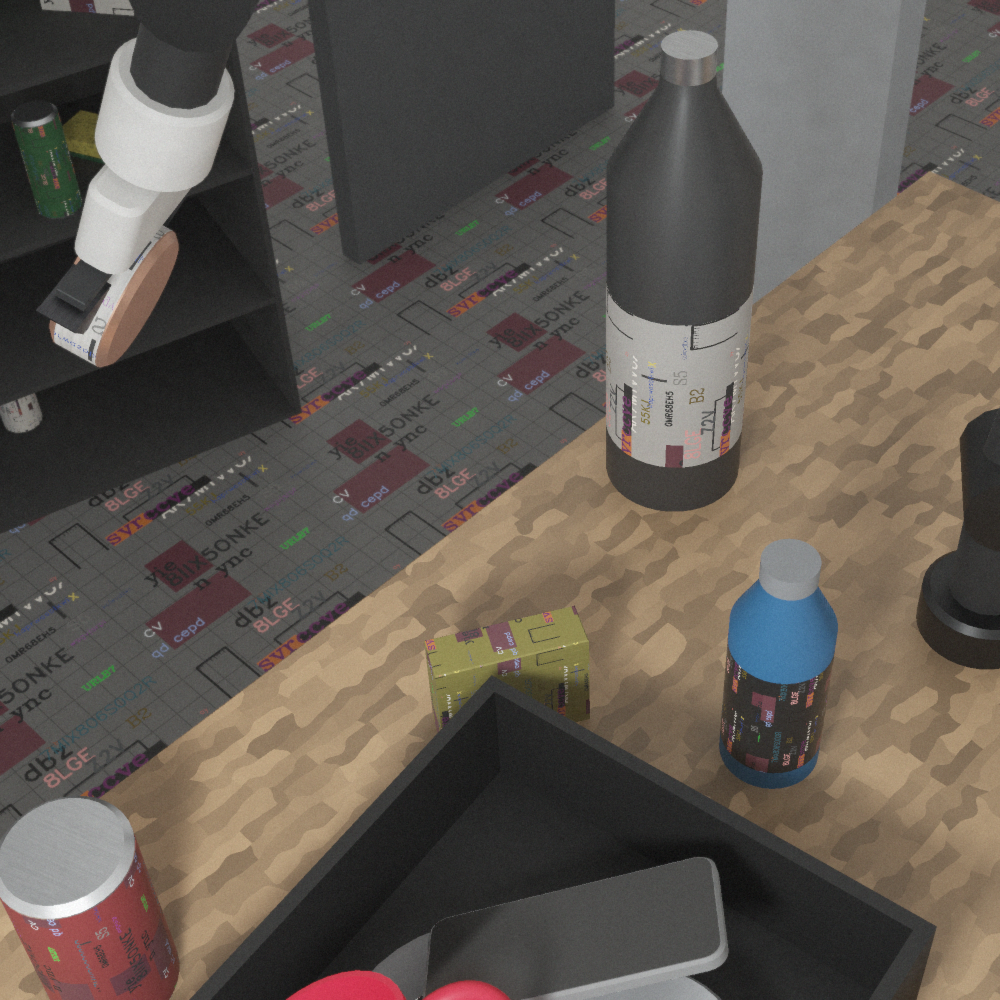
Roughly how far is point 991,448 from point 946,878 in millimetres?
228

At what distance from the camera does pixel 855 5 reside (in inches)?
72.31

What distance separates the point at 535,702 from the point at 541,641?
0.146ft

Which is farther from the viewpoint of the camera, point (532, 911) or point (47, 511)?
point (47, 511)

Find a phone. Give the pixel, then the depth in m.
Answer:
(588, 936), 0.774 m

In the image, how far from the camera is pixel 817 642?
0.83m

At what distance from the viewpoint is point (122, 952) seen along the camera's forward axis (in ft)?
2.56

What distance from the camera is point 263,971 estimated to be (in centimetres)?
78.9

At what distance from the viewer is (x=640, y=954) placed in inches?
29.60

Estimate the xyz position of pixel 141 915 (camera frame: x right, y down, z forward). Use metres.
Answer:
(-0.170, 0.197, 0.782)

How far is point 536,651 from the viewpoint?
2.943 ft

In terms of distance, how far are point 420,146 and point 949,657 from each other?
1.71m

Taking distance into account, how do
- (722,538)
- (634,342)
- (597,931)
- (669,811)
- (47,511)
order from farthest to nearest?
1. (47,511)
2. (722,538)
3. (634,342)
4. (669,811)
5. (597,931)

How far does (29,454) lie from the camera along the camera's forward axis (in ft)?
7.44

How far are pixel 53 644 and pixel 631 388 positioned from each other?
1.23 meters

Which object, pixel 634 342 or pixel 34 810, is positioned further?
pixel 634 342

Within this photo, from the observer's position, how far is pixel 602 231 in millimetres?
2580

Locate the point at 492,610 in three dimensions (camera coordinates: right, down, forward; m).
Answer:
(-0.005, 0.068, 1.014)

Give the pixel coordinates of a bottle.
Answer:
[679, 286]
